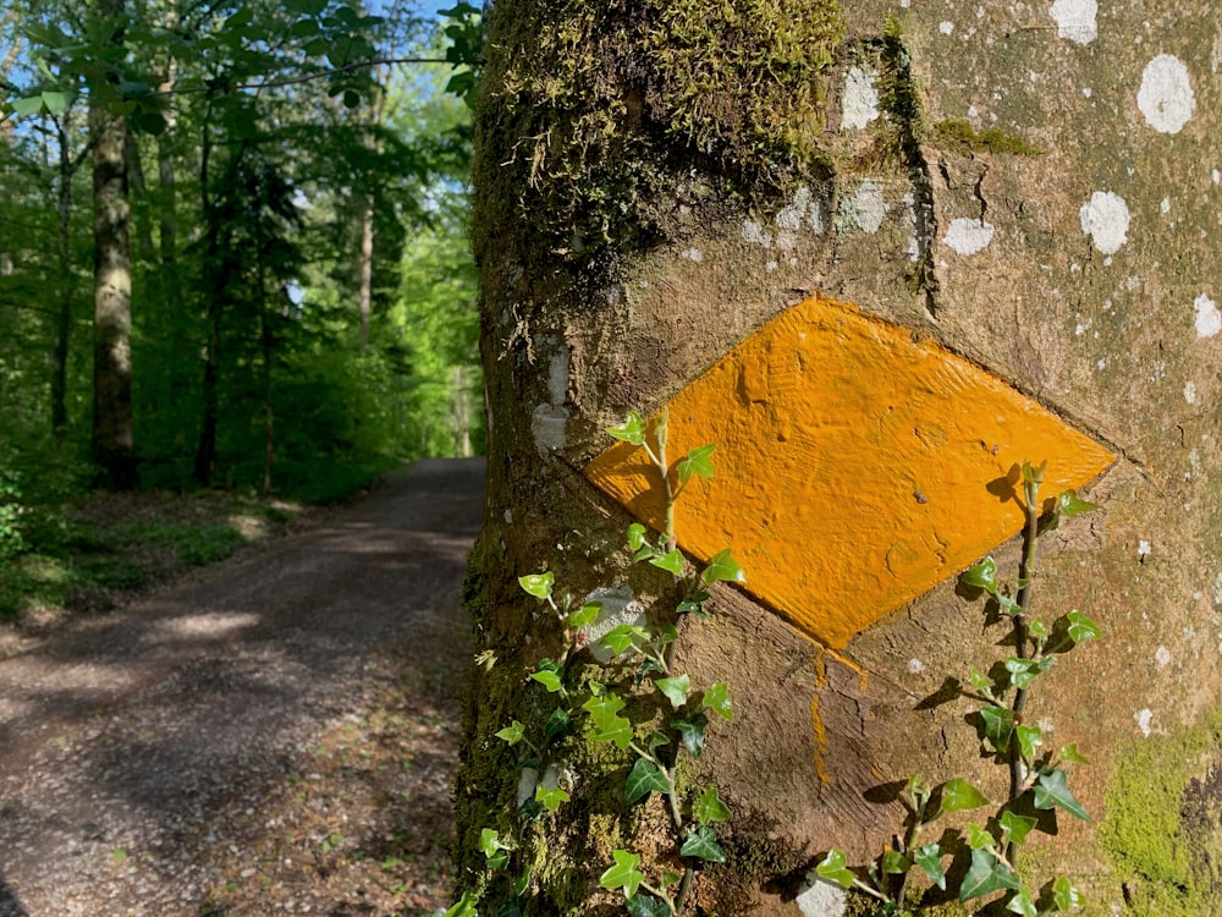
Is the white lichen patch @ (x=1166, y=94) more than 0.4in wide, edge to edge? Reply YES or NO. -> YES
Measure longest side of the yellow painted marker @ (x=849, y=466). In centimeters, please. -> 20.1cm
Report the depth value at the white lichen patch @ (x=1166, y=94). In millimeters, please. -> 356mm
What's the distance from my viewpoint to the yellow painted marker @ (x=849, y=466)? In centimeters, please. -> 34.6cm
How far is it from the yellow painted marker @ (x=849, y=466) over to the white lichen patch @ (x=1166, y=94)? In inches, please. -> 7.6in
